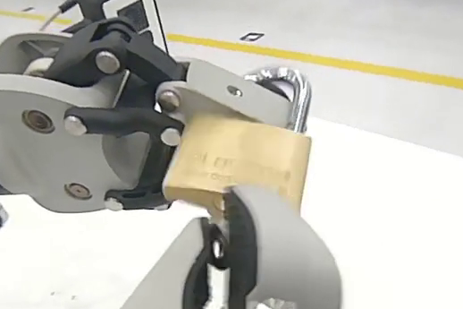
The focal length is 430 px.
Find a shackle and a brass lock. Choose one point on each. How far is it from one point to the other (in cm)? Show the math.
Shackle: at (290, 89), depth ≈ 17.1 cm
Brass lock: at (239, 167), depth ≈ 14.6 cm
Gap in the image plane ≈ 4.1 cm
Depth gap = 17.1 - 14.6 = 2.5 cm
Straight-line distance = √(gap in the image plane² + depth gap²) = √(4.1² + 2.5²) = 4.8 cm
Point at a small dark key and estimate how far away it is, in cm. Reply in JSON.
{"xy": [211, 245], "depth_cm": 11.7}
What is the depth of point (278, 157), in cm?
14.6
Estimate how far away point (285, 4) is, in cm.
288.1
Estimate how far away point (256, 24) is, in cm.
268.4
